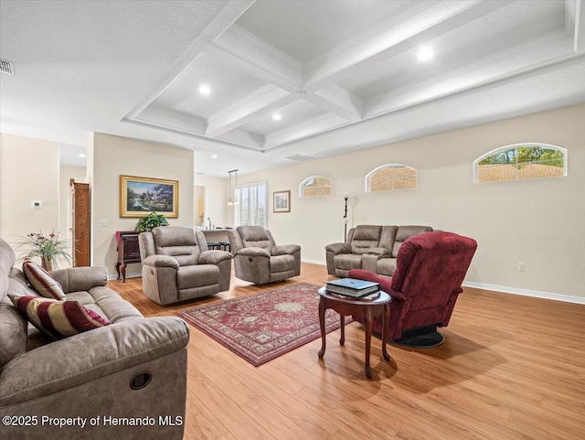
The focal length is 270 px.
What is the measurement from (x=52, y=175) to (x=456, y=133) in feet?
26.7

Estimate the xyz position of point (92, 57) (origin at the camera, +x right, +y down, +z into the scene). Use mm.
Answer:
(-2017, -1643, 2764)

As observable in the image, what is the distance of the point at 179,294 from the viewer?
11.8 feet

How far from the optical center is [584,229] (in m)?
3.86

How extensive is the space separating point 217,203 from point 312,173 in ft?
15.9

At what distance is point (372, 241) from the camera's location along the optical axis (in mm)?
5562

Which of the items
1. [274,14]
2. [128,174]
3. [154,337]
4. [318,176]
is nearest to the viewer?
[154,337]

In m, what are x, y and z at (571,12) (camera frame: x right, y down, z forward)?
(2.44, -1.81, 2.39)

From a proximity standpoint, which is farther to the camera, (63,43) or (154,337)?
(63,43)

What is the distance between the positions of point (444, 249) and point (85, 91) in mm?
4457

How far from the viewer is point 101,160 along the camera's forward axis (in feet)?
16.8

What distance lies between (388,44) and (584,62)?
83.7 inches

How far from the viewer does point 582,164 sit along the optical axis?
3854 mm

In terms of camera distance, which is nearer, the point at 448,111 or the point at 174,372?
the point at 174,372

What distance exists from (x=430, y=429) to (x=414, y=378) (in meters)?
0.49

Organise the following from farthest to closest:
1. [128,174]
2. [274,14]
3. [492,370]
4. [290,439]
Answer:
[128,174] → [274,14] → [492,370] → [290,439]

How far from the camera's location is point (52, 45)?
2570mm

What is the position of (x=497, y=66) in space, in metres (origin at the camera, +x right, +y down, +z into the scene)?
(2.37, -1.77, 3.16)

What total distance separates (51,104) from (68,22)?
87.3 inches

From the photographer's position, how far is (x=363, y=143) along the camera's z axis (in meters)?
5.91

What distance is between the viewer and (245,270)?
15.6 ft

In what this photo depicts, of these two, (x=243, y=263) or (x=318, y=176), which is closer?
(x=243, y=263)

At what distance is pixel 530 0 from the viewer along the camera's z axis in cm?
236
